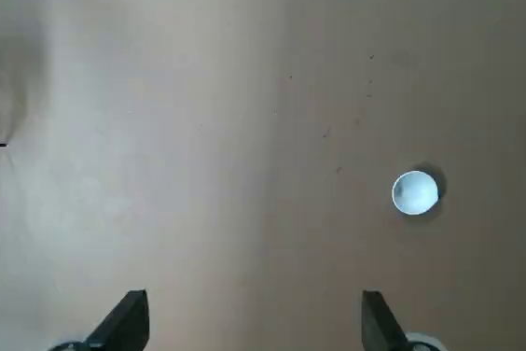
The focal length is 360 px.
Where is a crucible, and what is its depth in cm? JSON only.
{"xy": [414, 193], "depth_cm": 54.5}
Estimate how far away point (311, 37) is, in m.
0.527
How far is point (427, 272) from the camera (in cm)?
57.2
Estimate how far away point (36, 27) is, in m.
0.556
